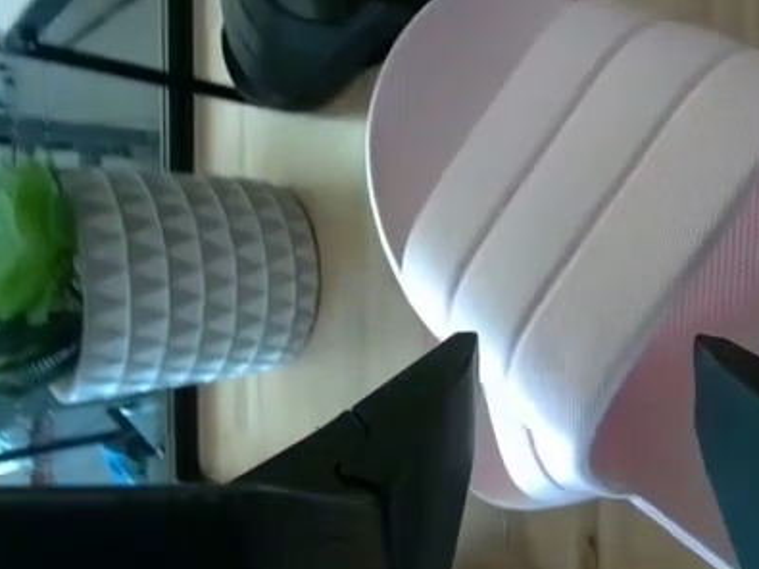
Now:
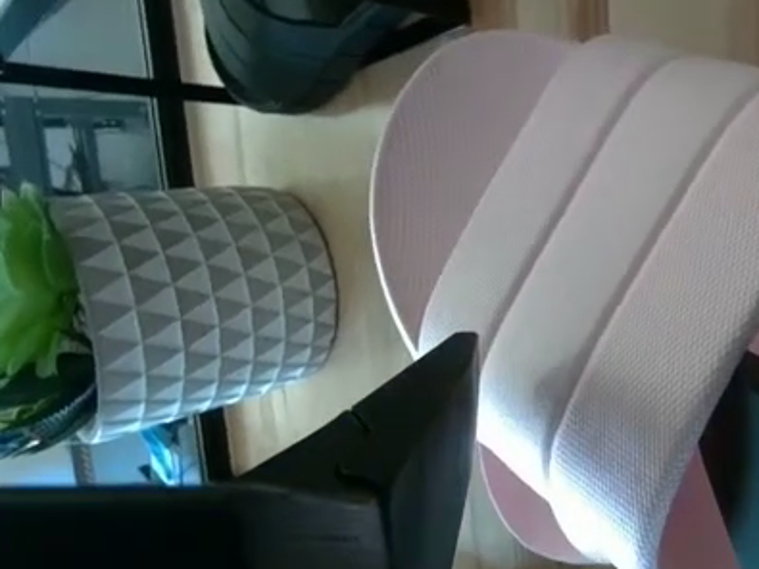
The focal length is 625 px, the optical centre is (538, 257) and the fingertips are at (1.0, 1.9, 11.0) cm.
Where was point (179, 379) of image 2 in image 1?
[161, 345]
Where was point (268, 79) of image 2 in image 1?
[274, 71]
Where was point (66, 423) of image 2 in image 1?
[47, 373]
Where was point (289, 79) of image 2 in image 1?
[293, 72]
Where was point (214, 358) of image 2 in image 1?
[196, 328]
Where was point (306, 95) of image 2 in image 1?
[308, 90]
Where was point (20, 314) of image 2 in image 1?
[20, 261]
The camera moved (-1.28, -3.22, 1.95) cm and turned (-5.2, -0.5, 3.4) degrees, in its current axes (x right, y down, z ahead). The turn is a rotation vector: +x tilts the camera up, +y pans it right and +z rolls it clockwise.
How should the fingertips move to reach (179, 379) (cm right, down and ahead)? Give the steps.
Same point in image 1: (161, 345)
Lens distortion: small
Corrected for the turn = (161, 345) rotated by (5.2, 0.5, -3.4) degrees = (176, 309)
Parallax in y = 309 − 379 = -70 px
Pixels from centre = 309 − 257 = 52 px
Depth = (focal length × move down − pixels from centre × move ahead) ÷ parallax = (625 × (-3.22) − 52 × 1.95) ÷ (-70) = (-2012.5 − 101.4) ÷ (-70) = -2113.9 ÷ (-70) = 30.2 cm
Right of the camera ≈ -17.6 cm
Down from the camera ≈ 6.0 cm
Offset = (right, down, depth) − fingertips = (-17.6, 6.0, 30.2) − (1.0, 1.9, 11.0) = (-18.6, 4.1, 19.2) cm
Between the fingers? no
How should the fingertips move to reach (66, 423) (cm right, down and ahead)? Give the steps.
Same point in image 1: (47, 373)
Lens distortion: small
Corrected for the turn = (47, 373) rotated by (5.2, 0.5, -3.4) degrees = (69, 343)
Parallax in y = 343 − 423 = -80 px
Pixels from centre = 343 − 257 = 86 px
Depth = (focal length × move down − pixels from centre × move ahead) ÷ parallax = (625 × (-3.22) − 86 × 1.95) ÷ (-80) = (-2012.5 − 167.7) ÷ (-80) = -2180.2 ÷ (-80) = 27.3 cm
Right of the camera ≈ -21.0 cm
Down from the camera ≈ 7.4 cm
Offset = (right, down, depth) − fingertips = (-21.0, 7.4, 27.3) − (1.0, 1.9, 11.0) = (-22.0, 5.5, 16.3) cm
Between the fingers? no
